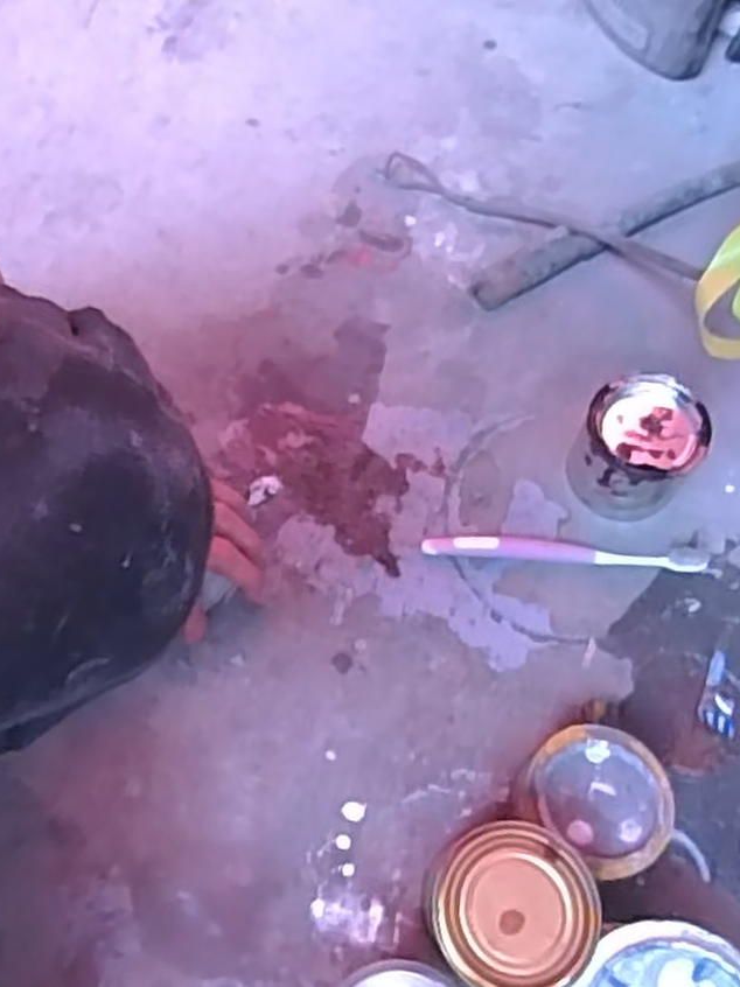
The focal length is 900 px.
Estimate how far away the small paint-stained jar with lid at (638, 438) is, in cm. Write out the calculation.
Edge pixels: (683, 384), (584, 504)
Real size parallel to the image plane ~ 10.0 cm
Apparent size = sqrt((683 - 584)**2 + (504 - 384)**2) = 156 px
Depth = focal length * real size / apparent size = 900 * 10.0 / 156 = 57.7 cm
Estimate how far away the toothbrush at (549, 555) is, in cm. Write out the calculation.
Edge pixels: (421, 542), (710, 562)
Real size parallel to the image plane ~ 18.9 cm
Apparent size = sqrt((710 - 421)**2 + (562 - 542)**2) = 290 px
Depth = focal length * real size / apparent size = 900 * 18.9 / 290 = 58.7 cm
